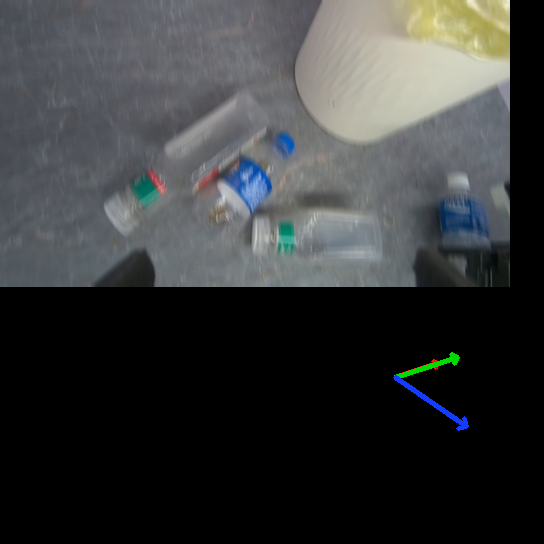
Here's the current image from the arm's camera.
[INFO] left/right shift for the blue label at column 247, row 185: 3.4 cm to the left
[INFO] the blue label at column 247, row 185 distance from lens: 31.8 cm
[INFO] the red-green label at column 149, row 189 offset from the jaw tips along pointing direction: 16.9 cm
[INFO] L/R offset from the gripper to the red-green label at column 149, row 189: 14.0 cm to the left
